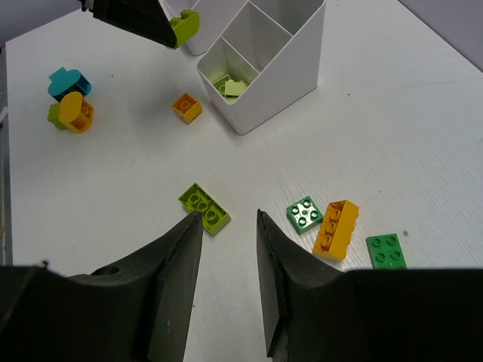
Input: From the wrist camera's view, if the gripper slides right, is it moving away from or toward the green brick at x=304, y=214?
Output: toward
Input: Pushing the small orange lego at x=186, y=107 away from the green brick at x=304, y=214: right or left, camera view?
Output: left
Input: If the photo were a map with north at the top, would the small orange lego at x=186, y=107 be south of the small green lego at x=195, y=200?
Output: no
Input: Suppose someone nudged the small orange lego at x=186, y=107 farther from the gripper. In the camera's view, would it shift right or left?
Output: left
